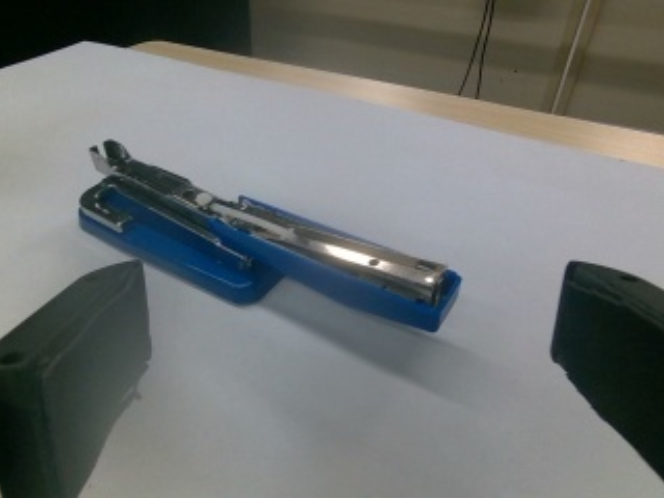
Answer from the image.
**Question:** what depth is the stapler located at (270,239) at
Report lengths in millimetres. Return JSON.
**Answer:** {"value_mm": 196}

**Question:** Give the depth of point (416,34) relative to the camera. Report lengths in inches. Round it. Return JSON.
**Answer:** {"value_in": 54}

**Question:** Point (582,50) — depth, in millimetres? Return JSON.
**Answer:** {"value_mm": 1231}

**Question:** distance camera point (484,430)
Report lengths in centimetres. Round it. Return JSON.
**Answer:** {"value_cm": 16}

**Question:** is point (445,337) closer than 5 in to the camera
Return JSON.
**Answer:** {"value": false}

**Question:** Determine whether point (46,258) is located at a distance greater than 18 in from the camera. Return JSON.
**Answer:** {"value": false}

